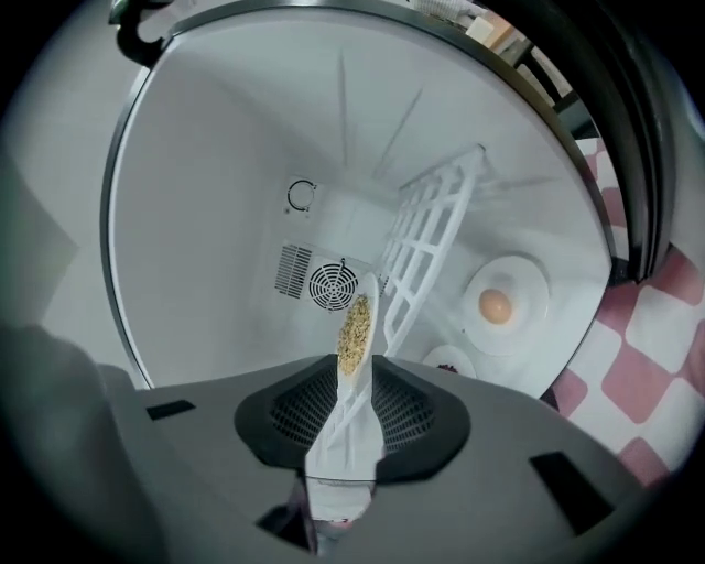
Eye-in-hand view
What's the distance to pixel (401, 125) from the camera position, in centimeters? 8.3 cm
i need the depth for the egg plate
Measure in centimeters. 18.7 cm
